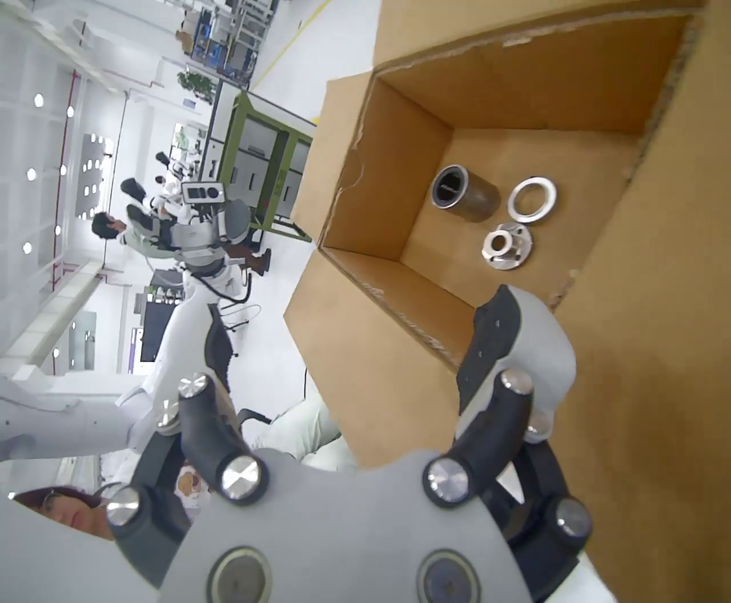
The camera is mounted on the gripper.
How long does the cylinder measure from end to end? From one end to the other, the cylinder is roughly 9 centimeters.
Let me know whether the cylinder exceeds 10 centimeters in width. No
